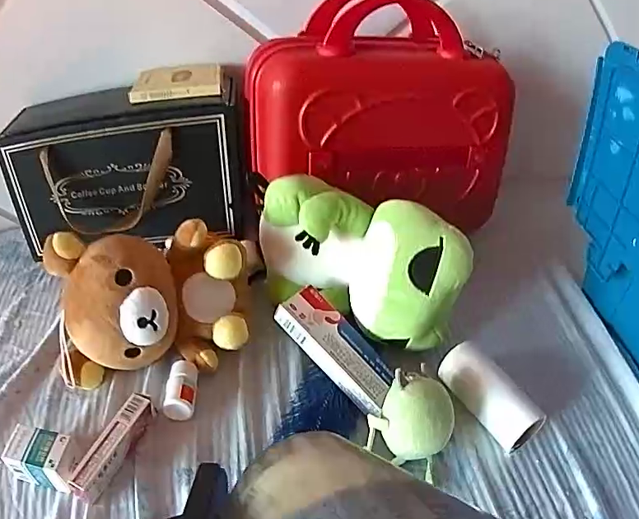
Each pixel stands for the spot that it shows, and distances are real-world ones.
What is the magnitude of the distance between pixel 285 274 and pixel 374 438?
180 millimetres

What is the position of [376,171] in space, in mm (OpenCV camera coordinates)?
(62, -96, 542)

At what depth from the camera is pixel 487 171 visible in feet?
1.889

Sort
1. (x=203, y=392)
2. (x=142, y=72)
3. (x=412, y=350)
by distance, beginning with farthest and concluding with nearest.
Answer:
(x=142, y=72)
(x=412, y=350)
(x=203, y=392)

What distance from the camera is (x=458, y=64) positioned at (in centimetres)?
50.6

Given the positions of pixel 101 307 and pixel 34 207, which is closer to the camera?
pixel 101 307

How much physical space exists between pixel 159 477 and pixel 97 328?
13.5cm

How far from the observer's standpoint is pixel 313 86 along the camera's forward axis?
1.553 ft

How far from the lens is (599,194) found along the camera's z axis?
46.6cm

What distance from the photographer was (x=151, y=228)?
22.74 inches

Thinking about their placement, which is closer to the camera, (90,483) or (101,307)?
(90,483)

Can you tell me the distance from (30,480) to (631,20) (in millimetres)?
1011

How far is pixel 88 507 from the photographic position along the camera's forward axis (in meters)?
0.334

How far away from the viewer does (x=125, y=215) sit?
564 millimetres

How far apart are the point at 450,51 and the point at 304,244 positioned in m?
0.283

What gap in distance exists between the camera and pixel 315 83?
0.474m

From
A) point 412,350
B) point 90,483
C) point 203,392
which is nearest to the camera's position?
point 90,483

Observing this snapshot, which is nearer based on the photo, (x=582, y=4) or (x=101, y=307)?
(x=101, y=307)

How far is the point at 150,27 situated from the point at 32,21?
152mm

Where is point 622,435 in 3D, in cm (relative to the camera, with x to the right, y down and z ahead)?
(30.1, 15.6, 41.0)

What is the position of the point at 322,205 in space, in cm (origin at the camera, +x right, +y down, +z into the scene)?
(0.3, -4.6, 43.3)

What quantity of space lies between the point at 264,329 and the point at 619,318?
38.6 cm

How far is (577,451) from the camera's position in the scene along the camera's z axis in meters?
0.396
